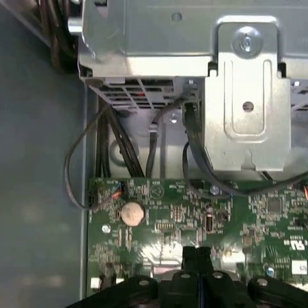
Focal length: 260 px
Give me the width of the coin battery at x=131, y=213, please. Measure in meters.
About 0.02 m
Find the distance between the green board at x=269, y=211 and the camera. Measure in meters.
About 0.22 m
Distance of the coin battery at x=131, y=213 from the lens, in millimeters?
About 216 mm
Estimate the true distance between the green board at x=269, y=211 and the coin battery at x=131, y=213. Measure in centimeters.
About 12 cm
